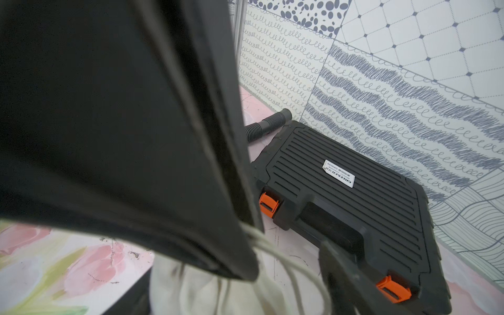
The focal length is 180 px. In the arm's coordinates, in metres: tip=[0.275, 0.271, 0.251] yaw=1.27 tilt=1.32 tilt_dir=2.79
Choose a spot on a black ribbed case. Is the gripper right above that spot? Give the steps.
Black ribbed case: pixel (355, 191)
Spot straight below the gripper: (220, 313)
Error right in the image ≈ 0.252 m
Error up in the image ≈ 0.193 m
Image right, in the arm's axes = (cos(yaw), sin(yaw)) = (cos(1.27), sin(1.27)) = (0.296, 0.955)
Image up, in the arm's axes = (-sin(yaw), cos(yaw)) = (-0.955, 0.296)
Move = error right × image right + error up × image up = 0.252 × (0.296, 0.955) + 0.193 × (-0.955, 0.296) = (-0.110, 0.298) m
New position = tip + move = (0.275, 0.271) + (-0.110, 0.298) = (0.165, 0.569) m
Distance to move = √((-0.110)² + 0.298²) = 0.318 m
Lined up (within 0.02 m)? 0.318 ≥ 0.02, so no
